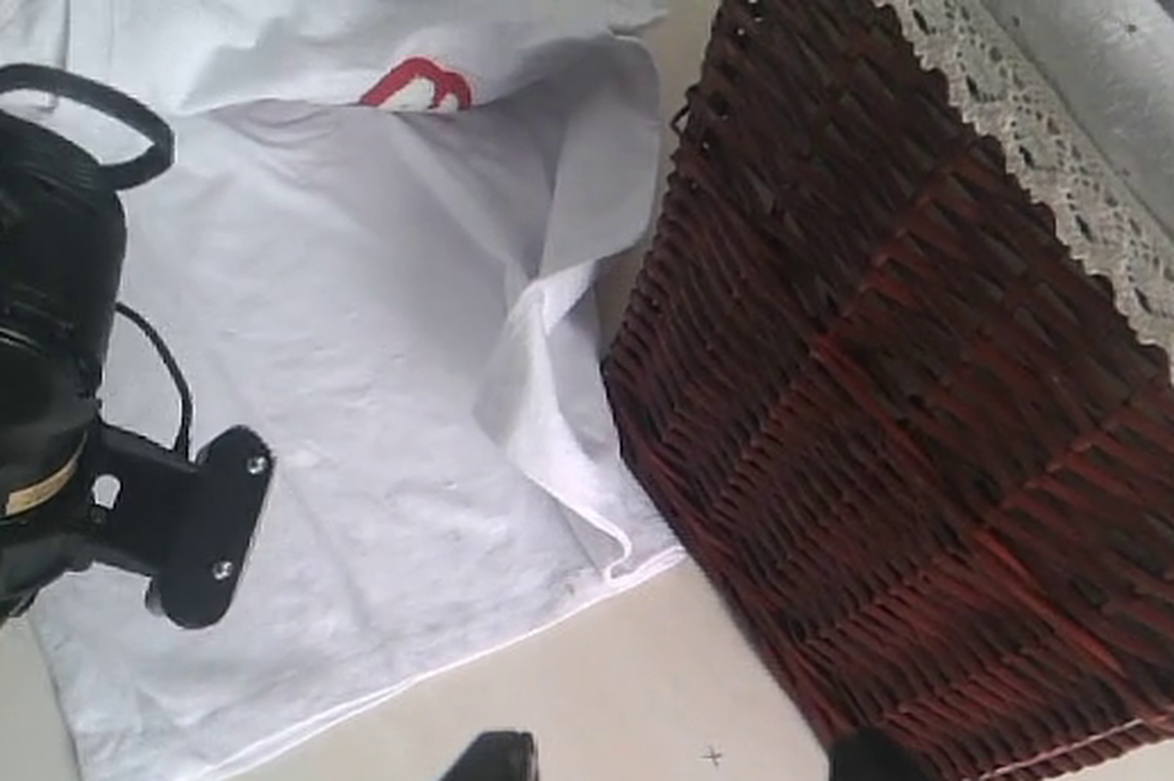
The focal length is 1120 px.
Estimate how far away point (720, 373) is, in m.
0.472
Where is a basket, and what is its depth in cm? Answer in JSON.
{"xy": [966, 516], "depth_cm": 38.7}
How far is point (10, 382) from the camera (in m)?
0.293
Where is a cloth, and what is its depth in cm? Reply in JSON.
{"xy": [359, 278], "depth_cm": 59.0}
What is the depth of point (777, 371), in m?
0.434
